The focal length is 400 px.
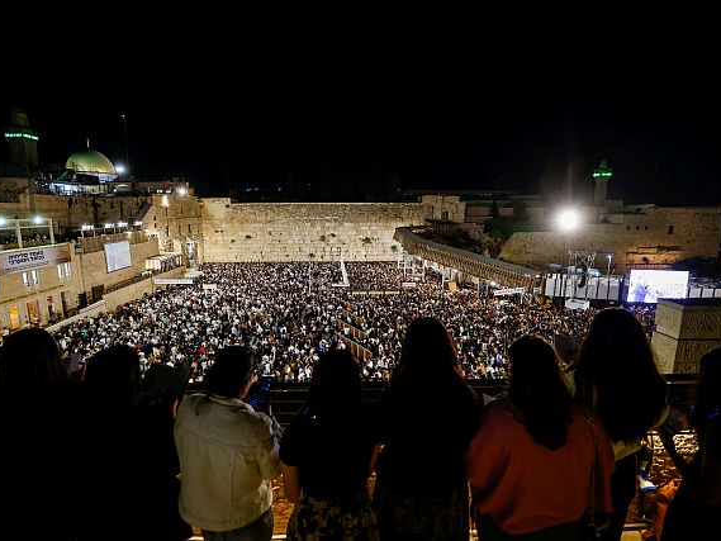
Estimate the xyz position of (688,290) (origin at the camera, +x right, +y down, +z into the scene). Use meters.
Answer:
(12.33, 0.76, 15.32)

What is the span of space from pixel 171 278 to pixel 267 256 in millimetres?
11824

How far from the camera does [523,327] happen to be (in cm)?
1223

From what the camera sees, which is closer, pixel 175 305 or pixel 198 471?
pixel 198 471

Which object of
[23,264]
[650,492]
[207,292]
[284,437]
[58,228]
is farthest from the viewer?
[58,228]

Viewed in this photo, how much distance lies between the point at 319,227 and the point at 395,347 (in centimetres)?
2521

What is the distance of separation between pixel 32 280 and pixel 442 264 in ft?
58.7

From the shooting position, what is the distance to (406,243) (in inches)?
1059

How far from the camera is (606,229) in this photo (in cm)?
2727

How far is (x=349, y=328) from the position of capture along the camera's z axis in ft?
41.6

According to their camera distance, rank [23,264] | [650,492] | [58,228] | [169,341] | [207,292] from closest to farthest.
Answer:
[650,492]
[169,341]
[23,264]
[207,292]
[58,228]

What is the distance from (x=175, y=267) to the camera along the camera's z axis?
24584mm

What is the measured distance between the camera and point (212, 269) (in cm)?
2865

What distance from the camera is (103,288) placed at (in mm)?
18075

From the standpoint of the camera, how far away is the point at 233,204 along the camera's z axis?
33218 millimetres

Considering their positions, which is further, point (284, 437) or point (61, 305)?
point (61, 305)

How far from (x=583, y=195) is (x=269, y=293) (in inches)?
1097

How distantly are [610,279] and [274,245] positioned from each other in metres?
25.2

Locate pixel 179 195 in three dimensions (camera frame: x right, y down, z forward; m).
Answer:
(-13.36, -5.51, 29.07)

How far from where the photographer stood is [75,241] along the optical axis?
17.1 meters

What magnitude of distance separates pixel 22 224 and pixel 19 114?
1428 centimetres

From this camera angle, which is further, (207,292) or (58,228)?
(58,228)

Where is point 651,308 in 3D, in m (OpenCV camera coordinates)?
(11.34, 1.48, 15.83)
